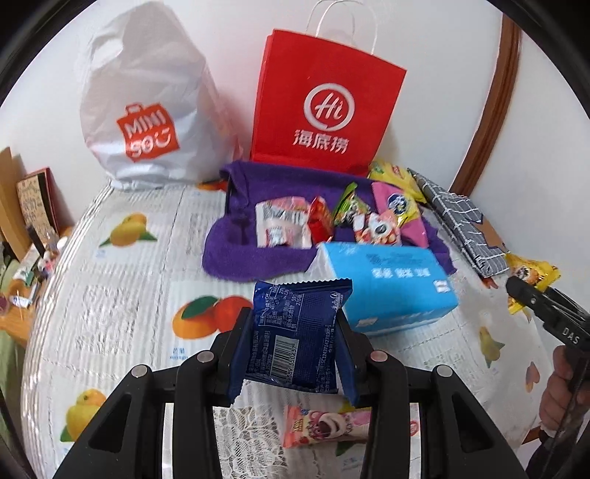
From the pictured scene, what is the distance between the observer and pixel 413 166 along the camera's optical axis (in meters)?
0.551

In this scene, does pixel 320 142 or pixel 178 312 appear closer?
pixel 178 312

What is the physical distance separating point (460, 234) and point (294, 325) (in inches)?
17.68

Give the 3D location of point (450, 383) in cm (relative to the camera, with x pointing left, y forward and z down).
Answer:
(-5.4, 5.4, 4.3)

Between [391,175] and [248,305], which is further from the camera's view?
[391,175]

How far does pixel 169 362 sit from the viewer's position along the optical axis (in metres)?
0.159

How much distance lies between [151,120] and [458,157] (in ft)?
2.673

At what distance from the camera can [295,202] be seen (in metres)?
0.288

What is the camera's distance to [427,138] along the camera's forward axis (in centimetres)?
49.0

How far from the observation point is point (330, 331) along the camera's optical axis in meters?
0.099

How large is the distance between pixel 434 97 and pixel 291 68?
42.7 cm

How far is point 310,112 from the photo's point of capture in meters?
0.311

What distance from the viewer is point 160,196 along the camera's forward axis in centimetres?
30.9

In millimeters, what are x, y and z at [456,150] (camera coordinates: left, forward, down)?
(-525, 520, -336)

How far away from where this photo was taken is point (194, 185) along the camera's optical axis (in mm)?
341

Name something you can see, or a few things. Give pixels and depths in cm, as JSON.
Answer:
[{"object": "white plastic bag", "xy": [144, 107], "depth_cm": 20.6}, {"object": "fruit-print tablecloth", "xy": [122, 302], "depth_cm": 18.1}, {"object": "pink snack packet", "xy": [325, 424], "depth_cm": 13.0}, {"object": "dark blue snack packet", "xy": [295, 335], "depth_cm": 10.0}]

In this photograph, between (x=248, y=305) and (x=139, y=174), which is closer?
(x=248, y=305)

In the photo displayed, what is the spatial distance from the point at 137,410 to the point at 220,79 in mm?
489
